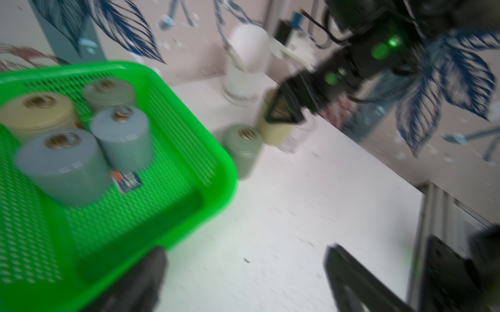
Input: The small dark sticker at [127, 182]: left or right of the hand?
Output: left
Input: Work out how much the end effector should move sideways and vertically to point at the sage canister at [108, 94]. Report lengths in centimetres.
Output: left by 24.3 centimeters; up by 3.4 centimeters
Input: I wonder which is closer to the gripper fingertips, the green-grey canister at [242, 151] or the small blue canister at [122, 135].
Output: the green-grey canister
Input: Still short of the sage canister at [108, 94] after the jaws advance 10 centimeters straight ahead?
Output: yes
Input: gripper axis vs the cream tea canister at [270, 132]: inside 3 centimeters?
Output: no
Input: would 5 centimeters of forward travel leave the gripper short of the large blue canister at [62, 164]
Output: yes
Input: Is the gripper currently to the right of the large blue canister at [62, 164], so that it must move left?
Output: yes
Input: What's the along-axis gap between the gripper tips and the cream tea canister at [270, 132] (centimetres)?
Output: 27.5 centimeters
